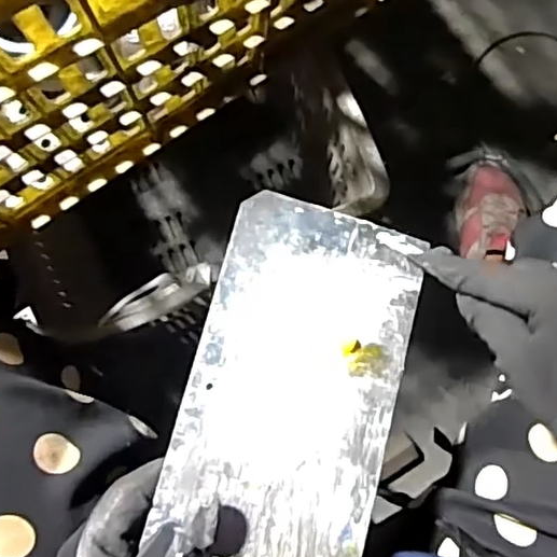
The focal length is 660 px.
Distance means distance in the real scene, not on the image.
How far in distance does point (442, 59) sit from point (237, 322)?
2.064 ft

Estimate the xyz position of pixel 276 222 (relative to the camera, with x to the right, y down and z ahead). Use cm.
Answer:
(-0.1, -3.4, 39.2)

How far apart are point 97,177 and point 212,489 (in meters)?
0.302

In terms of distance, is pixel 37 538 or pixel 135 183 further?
pixel 135 183

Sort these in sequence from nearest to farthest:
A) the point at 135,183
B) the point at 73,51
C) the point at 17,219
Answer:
the point at 73,51, the point at 17,219, the point at 135,183

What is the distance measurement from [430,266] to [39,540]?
0.884 feet

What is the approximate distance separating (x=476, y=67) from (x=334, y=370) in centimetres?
63.0

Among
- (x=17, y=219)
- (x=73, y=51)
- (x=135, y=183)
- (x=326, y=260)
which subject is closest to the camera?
(x=73, y=51)

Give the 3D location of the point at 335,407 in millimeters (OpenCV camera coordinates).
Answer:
(33, 74, 383)

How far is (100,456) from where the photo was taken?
0.406 m

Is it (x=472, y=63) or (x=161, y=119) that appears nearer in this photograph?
(x=161, y=119)

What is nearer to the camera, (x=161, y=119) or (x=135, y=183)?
(x=161, y=119)

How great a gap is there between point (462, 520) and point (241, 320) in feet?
0.674

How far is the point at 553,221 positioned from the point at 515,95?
461 mm

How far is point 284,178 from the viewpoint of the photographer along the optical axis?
839 millimetres

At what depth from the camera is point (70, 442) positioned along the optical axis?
0.405 meters

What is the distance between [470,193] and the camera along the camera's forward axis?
0.807 meters

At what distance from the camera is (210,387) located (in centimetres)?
37.1

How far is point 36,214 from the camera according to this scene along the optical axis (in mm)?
548

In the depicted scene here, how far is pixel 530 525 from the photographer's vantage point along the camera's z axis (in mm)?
410

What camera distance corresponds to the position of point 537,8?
0.870 m

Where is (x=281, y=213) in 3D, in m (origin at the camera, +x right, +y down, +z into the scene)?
(0.002, -0.039, 0.393)

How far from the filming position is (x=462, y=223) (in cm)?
80.4
